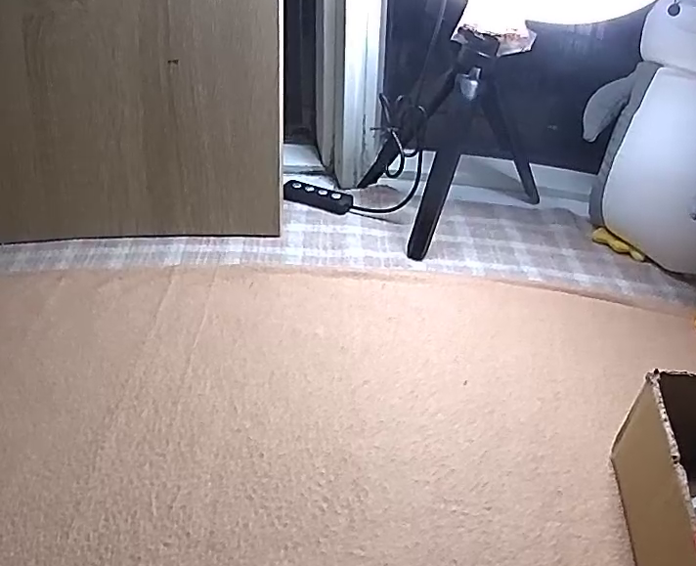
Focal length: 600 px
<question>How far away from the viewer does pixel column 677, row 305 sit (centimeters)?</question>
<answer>Roughly 48.1 centimeters.</answer>
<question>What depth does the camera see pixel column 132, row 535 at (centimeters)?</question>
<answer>Pixel column 132, row 535 sits about 26.7 centimeters away.</answer>
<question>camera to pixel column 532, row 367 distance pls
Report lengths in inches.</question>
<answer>15.5 inches.</answer>
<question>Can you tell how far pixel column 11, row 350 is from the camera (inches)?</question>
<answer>Somewhere near 15.0 inches.</answer>
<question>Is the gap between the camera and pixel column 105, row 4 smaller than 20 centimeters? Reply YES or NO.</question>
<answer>NO</answer>
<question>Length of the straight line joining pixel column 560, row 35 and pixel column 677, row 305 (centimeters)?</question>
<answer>I'd say 29.1 centimeters.</answer>
